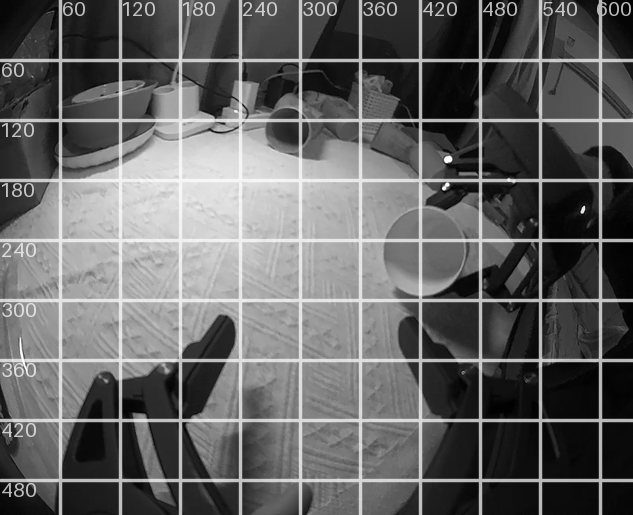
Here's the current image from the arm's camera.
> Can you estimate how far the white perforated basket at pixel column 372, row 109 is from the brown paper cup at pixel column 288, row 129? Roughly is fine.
27 cm.
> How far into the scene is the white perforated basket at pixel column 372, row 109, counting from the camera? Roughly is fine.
49 cm.
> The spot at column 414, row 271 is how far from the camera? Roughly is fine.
20 cm.
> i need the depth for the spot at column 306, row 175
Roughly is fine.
31 cm.
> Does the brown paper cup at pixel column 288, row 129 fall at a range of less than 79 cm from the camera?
Yep.
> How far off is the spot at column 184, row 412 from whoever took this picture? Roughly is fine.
6 cm.
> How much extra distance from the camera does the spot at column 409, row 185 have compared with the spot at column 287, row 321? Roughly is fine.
23 cm.
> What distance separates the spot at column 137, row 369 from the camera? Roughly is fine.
10 cm.
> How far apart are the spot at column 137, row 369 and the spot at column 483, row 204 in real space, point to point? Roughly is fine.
58 cm.
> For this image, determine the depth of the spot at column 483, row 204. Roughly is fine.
41 cm.
